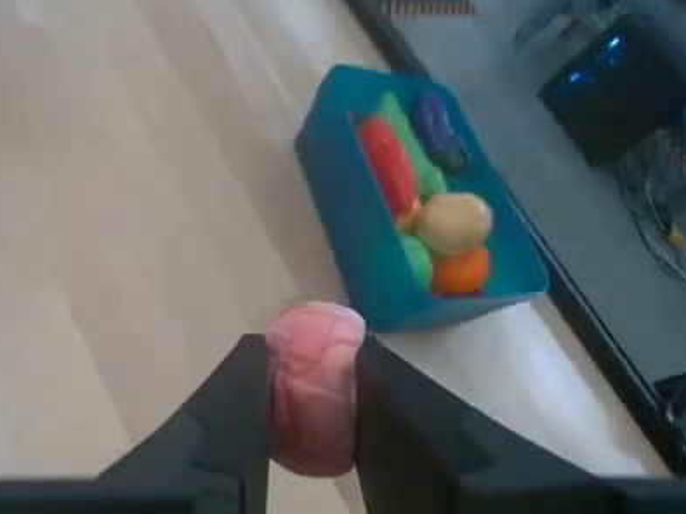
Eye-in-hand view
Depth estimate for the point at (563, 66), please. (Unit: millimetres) 2833 mm.
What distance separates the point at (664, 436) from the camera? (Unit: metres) 0.487 m.
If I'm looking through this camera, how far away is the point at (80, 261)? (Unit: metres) 0.295 m.
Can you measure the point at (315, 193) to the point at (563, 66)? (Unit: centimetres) 277.0 cm.
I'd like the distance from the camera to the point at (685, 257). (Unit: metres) 2.723 m.
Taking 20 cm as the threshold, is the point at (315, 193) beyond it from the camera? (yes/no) Yes.
